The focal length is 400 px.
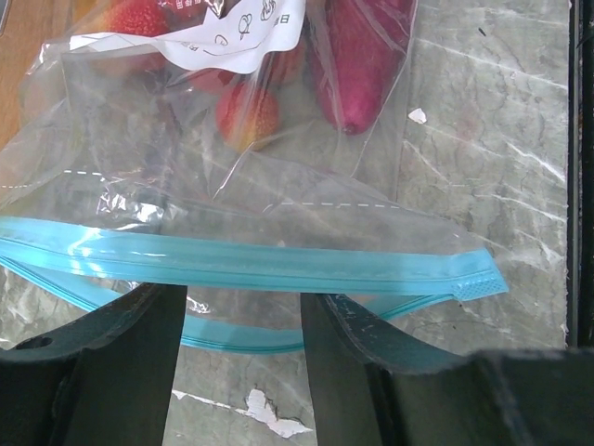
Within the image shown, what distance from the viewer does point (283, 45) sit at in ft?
0.51

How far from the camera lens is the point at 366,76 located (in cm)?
21.1

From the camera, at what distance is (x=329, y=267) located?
0.391 feet

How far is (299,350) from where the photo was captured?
199 mm

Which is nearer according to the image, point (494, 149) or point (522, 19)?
point (494, 149)

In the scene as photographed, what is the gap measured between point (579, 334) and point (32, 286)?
0.959ft

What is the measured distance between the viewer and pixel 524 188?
20.8cm

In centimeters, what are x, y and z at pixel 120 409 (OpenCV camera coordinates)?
(-3.5, 3.7, 7.5)

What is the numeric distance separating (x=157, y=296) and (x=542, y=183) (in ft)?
0.63

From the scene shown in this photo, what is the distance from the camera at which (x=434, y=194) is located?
214 mm

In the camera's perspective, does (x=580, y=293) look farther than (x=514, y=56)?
No

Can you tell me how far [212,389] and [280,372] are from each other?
3.7 cm

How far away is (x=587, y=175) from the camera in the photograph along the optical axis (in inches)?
8.06

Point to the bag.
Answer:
(174, 186)

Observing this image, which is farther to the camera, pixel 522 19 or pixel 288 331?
pixel 522 19

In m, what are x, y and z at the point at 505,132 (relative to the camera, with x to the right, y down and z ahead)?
(0.108, -0.047, 0.219)

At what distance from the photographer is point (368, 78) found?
0.693ft

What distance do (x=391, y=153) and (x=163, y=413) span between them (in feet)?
0.56
